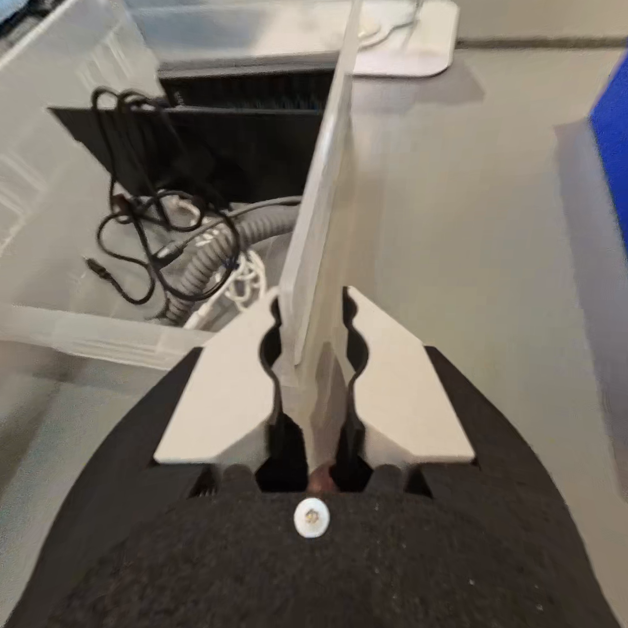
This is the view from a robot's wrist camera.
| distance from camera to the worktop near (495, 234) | 8.4 inches |
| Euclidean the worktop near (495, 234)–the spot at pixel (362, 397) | 7.8 inches |
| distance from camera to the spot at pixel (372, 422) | 2.7 inches |
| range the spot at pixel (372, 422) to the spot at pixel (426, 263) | 6.5 inches |
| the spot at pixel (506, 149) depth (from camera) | 9.8 inches |
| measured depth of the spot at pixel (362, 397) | 3.0 inches |
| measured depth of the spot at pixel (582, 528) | 5.3 inches |
